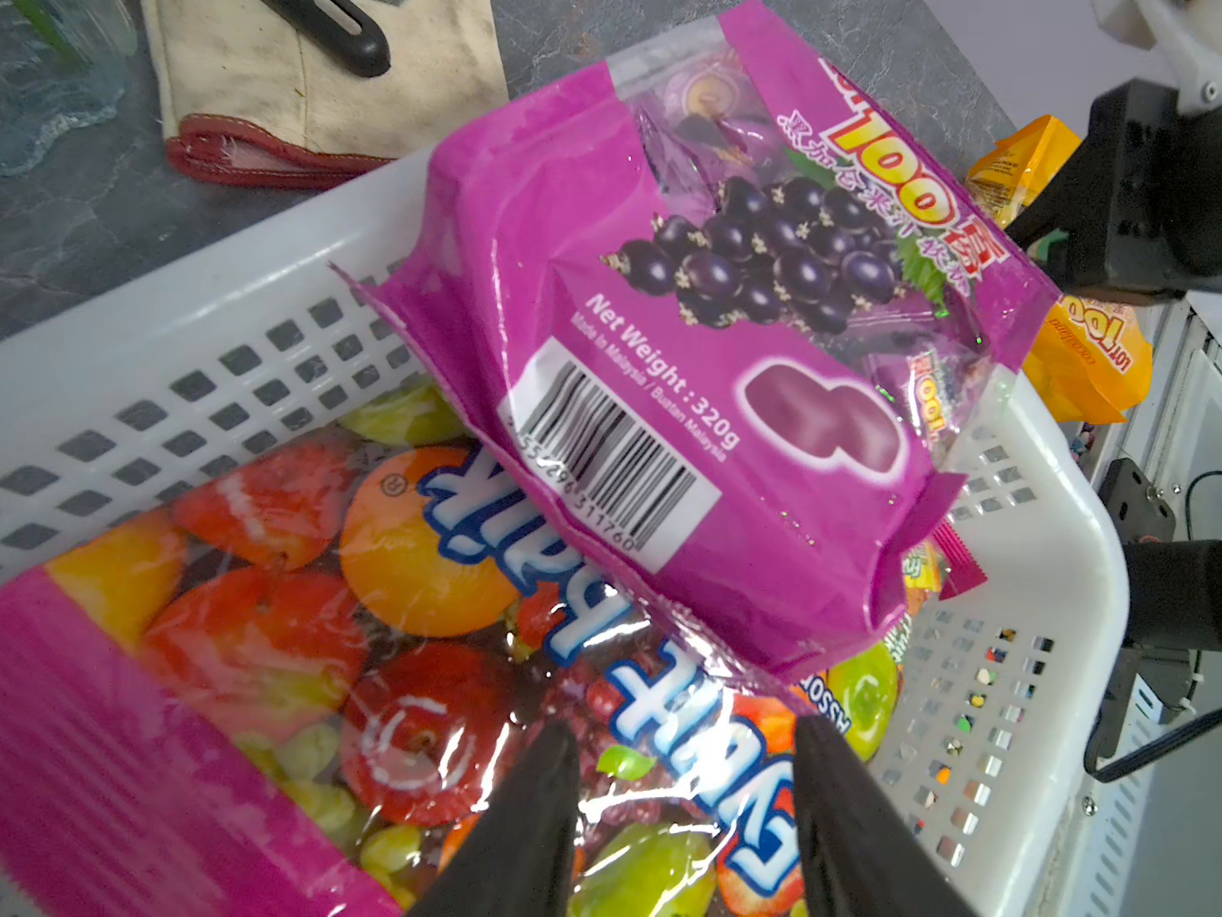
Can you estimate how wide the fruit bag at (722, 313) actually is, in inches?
Approximately 5.1 in
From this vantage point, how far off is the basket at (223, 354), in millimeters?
Approximately 118 mm
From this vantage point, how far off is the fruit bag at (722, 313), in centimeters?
Approximately 11.6 cm
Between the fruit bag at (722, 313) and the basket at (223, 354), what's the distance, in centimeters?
Approximately 11.4 cm
